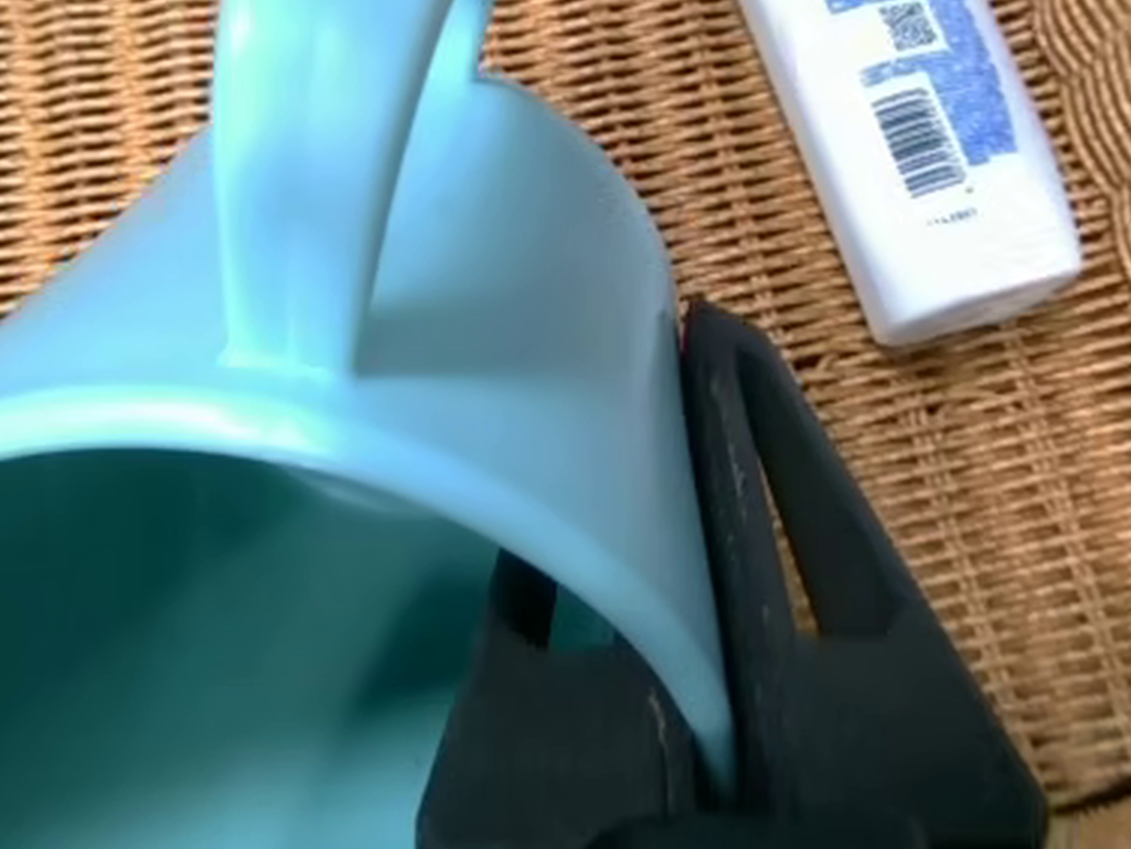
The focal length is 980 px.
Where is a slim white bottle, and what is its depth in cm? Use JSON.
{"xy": [876, 31], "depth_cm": 23.0}
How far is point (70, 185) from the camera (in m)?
0.262
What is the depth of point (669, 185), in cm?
26.1
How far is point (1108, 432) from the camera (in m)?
0.243
